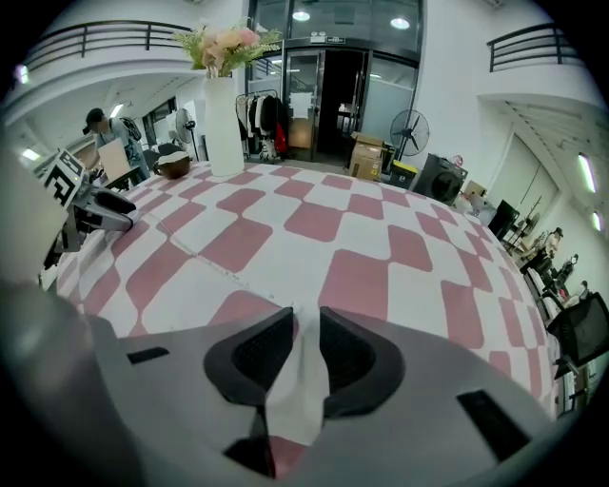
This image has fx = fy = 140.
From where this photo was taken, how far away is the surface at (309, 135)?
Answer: Roughly 104.1 inches.
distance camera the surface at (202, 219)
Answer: Roughly 7.4 inches.
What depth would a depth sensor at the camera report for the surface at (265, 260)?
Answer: Roughly 5.7 inches.
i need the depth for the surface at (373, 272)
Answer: Roughly 5.5 inches.
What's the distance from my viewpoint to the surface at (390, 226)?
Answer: Roughly 7.9 inches.
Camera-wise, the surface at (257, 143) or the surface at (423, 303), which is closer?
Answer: The surface at (423, 303).
